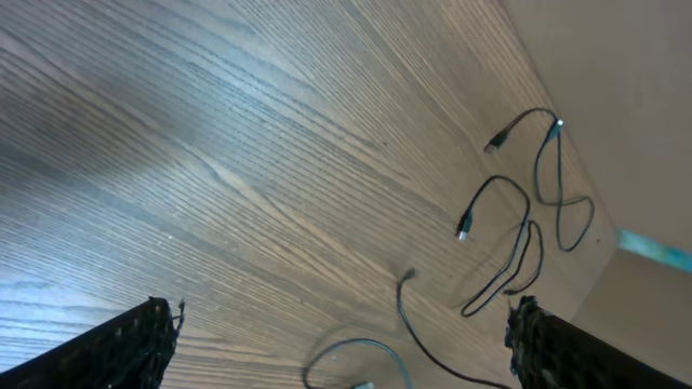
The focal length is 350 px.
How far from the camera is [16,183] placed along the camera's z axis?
26.9 centimetres

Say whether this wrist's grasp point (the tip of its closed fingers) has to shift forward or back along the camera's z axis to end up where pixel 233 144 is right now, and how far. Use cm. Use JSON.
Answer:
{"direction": "forward", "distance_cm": 24.5}

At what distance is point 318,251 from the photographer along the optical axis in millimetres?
426

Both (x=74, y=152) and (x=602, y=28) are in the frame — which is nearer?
(x=74, y=152)

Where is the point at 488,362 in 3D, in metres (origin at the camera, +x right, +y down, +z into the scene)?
(0.286, 0.340, 0.708)

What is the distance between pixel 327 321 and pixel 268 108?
0.283 metres

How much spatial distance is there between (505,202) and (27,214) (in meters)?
0.602

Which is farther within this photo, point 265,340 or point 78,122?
point 265,340

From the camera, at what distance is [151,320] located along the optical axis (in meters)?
0.086

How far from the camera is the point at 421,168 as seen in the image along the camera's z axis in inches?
18.47

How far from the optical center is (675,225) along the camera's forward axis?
664mm

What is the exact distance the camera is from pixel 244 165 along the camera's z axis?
353 mm

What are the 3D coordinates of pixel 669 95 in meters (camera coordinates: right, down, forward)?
(0.395, -0.122, 0.426)

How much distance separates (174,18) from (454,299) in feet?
1.793

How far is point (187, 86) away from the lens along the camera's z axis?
0.308 metres

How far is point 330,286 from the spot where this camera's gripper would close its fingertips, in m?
0.366

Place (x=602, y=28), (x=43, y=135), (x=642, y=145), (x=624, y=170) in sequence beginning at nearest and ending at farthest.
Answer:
(x=43, y=135) < (x=602, y=28) < (x=642, y=145) < (x=624, y=170)

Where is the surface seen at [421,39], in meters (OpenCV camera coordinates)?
(0.087, -0.184, 0.413)

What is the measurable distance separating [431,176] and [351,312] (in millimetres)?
217

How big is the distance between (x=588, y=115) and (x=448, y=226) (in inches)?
11.08

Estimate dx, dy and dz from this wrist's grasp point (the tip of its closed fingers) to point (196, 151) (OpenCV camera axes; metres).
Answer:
(-0.140, -0.074, 0.231)

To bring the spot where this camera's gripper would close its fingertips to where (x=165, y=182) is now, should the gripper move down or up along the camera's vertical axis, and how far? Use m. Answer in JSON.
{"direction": "up", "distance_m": 0.046}

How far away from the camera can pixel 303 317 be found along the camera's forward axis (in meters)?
0.443

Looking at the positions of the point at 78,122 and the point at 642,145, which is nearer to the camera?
the point at 78,122

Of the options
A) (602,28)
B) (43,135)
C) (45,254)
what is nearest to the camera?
(43,135)

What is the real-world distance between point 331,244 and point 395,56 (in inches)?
9.21

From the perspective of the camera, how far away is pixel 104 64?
0.901 feet
